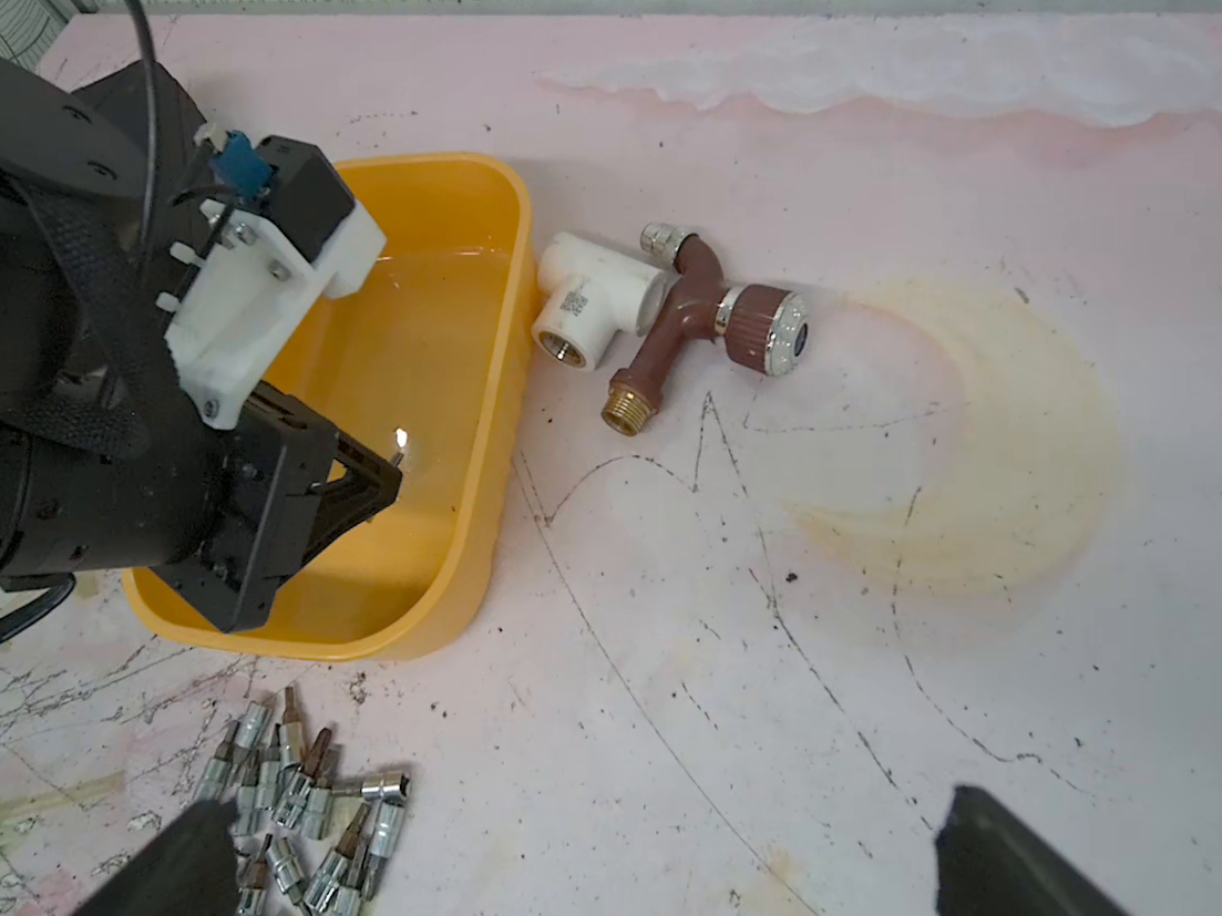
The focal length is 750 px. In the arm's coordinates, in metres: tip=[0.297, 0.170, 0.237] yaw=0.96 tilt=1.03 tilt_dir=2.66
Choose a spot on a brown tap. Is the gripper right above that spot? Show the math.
Brown tap: at (755, 319)
Where the gripper would land: (703, 880)
Gap right in the picture ~ 0.042 m
Gap up in the picture ~ 0.205 m
Picture right, in the arm's axes = (cos(yaw), sin(yaw)) = (cos(0.96), sin(0.96)) = (0.574, 0.819)
Picture up, in the arm's axes = (-sin(yaw), cos(yaw)) = (-0.819, 0.574)
Move = gap right * picture right + gap up * picture up = 0.042 * (0.574, 0.819) + 0.205 * (-0.819, 0.574) = (-0.144, 0.152) m
New position = tip + move = (0.297, 0.170) + (-0.144, 0.152) = (0.153, 0.322) m
Length of the move = sqrt((-0.144)**2 + 0.152**2) = 0.209 m
Lined up (within 0.02 m)? 0.209 >= 0.02, so no
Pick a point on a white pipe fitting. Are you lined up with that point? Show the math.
White pipe fitting: at (606, 291)
Where the gripper would land: (703, 880)
Gap right in the picture ~ -0.028 m
Gap up in the picture ~ 0.235 m
Picture right, in the arm's axes = (cos(yaw), sin(yaw)) = (cos(0.96), sin(0.96)) = (0.574, 0.819)
Picture up, in the arm's axes = (-sin(yaw), cos(yaw)) = (-0.819, 0.574)
Move = gap right * picture right + gap up * picture up = -0.028 * (0.574, 0.819) + 0.235 * (-0.819, 0.574) = (-0.209, 0.112) m
New position = tip + move = (0.297, 0.170) + (-0.209, 0.112) = (0.088, 0.282) m
Length of the move = sqrt((-0.209)**2 + 0.112**2) = 0.237 m
Lined up (within 0.02 m)? 0.237 >= 0.02, so no
